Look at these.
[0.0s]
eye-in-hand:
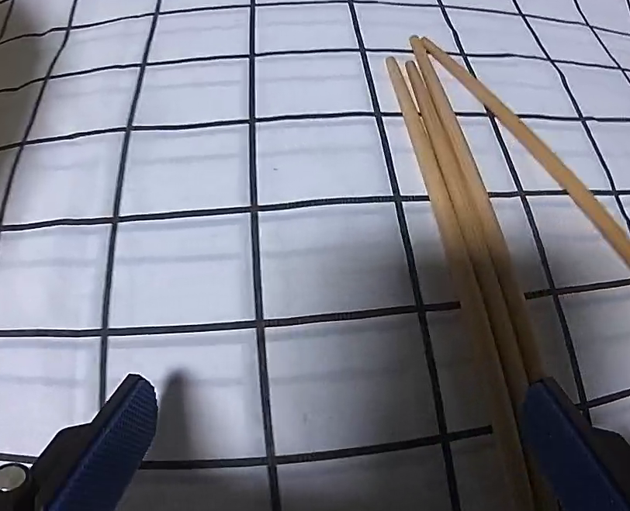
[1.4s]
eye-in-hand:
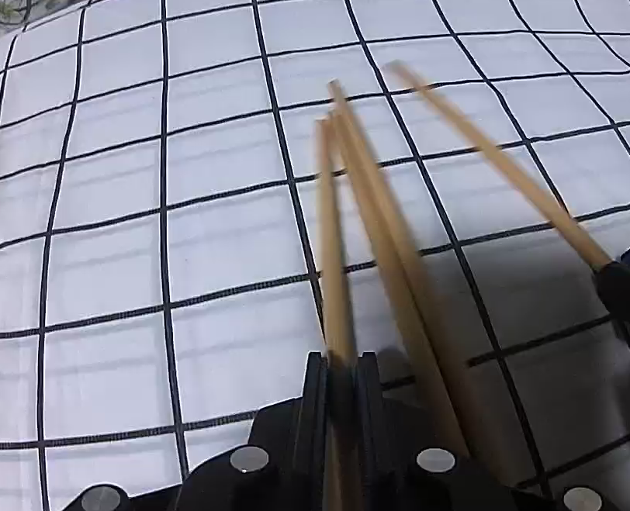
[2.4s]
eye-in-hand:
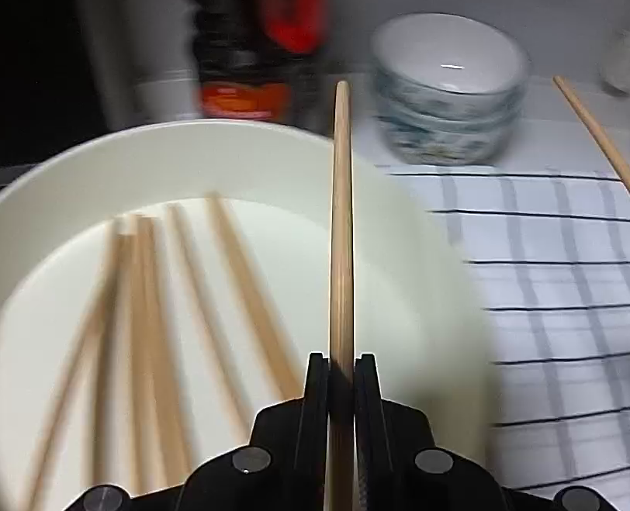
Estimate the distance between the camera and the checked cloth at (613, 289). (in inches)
11.8 inches.
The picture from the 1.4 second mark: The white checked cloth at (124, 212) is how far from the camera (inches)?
6.5 inches.
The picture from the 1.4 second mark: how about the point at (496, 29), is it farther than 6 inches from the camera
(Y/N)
Y.
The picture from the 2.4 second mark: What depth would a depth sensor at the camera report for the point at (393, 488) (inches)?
2.9 inches.
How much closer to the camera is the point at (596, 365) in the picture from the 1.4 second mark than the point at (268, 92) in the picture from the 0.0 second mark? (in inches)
2.0 inches.
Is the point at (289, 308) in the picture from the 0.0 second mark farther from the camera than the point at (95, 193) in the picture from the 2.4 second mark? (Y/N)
N.
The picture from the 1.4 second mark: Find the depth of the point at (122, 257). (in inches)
6.1 inches.
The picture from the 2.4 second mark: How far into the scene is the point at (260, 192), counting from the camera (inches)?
11.9 inches.
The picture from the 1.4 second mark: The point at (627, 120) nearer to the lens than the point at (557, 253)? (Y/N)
N.
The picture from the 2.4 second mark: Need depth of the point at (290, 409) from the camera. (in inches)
3.9 inches.
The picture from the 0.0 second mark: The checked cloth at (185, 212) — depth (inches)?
5.9 inches.
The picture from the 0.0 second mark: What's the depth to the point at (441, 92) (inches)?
7.0 inches.
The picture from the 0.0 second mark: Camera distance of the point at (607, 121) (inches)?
7.1 inches.
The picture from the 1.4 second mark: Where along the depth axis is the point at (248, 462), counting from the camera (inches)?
3.1 inches.
